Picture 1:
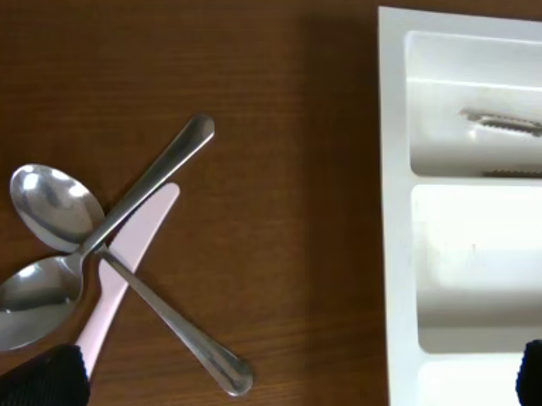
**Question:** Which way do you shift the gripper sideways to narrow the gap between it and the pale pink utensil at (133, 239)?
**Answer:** left

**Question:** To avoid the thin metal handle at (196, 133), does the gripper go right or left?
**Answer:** right

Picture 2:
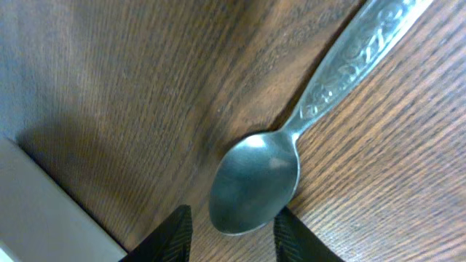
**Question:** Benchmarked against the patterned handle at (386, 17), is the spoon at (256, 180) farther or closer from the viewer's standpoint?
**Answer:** farther

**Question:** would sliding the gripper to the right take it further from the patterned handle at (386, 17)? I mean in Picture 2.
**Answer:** no

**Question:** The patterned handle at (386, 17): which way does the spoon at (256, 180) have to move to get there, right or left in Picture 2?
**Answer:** right

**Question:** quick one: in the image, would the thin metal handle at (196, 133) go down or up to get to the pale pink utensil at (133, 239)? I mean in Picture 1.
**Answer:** down

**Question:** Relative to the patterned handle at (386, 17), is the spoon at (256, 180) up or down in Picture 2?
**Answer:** down

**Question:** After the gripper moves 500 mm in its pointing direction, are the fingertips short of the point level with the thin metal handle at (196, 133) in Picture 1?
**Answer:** no

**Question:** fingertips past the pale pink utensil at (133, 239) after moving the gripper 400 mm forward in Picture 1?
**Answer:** yes

